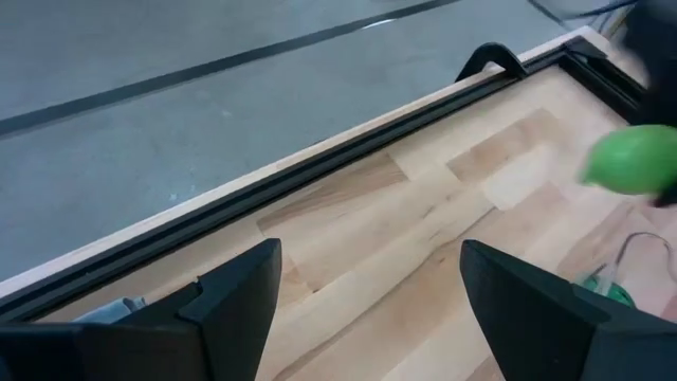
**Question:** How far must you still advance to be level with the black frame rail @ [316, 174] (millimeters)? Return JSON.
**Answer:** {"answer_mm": 247}

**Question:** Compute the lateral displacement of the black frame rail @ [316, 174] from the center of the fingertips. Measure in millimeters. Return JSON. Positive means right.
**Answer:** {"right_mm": -37}

